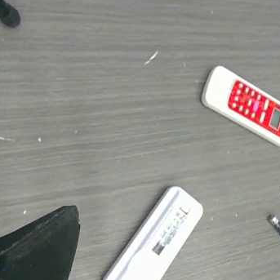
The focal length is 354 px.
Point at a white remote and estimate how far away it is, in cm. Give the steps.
Location: (153, 245)
Endpoints: (135, 234), (173, 259)
Size in the image = sqrt((173 - 135)^2 + (259 - 234)^2) = 45 px
True size: about 4.9 cm
Distance from the camera = focal length * true size / size in the image = 354 * 4.9 / 45 = 38.5 cm
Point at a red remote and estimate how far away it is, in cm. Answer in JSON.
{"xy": [248, 116], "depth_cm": 44.4}
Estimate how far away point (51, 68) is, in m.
0.37
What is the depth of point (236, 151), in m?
0.45
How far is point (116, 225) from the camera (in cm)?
37.6
